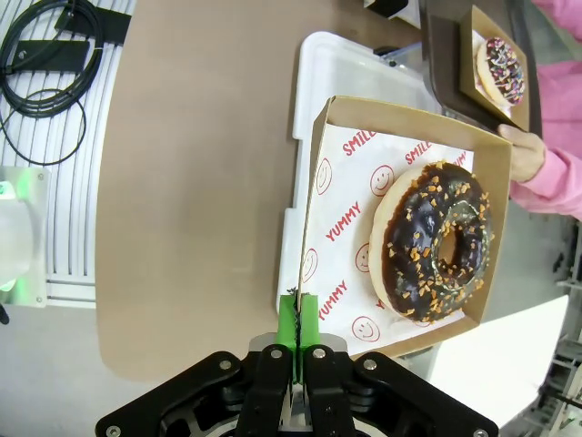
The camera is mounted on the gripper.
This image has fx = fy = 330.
Input: Which is at a greater distance from the camera, the point at x=54, y=147 or the point at x=420, y=95?
Output: the point at x=420, y=95
Input: Along the viewing direction, how far away is the point at x=120, y=20?
Output: 44.6 cm
Input: Depth-wise, which is further back, the point at x=333, y=68 or the point at x=179, y=97?
Output: the point at x=333, y=68
Input: How far is the point at x=179, y=97 located from the point at x=160, y=246?
Output: 19.8 cm
Input: From the camera, how far is the point at x=231, y=221?
Output: 44.8 cm
Input: Give me the range from the camera to the point at x=160, y=246.
Output: 40.9 cm
